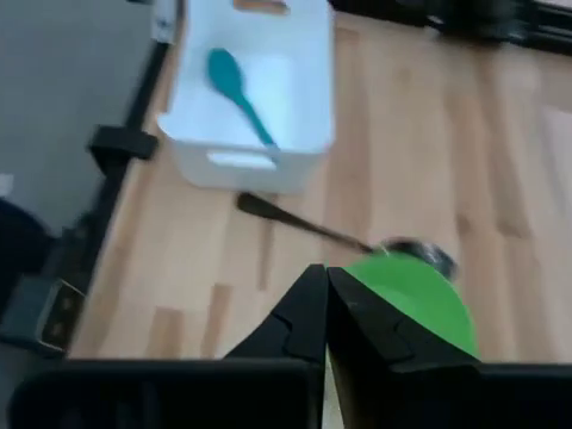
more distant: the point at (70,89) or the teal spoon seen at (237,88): The point at (70,89)
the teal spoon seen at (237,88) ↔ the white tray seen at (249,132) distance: 0.05m
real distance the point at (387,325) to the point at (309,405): 0.04m
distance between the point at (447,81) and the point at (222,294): 0.37m
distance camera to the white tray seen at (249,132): 0.40m
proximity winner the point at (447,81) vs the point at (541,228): The point at (541,228)
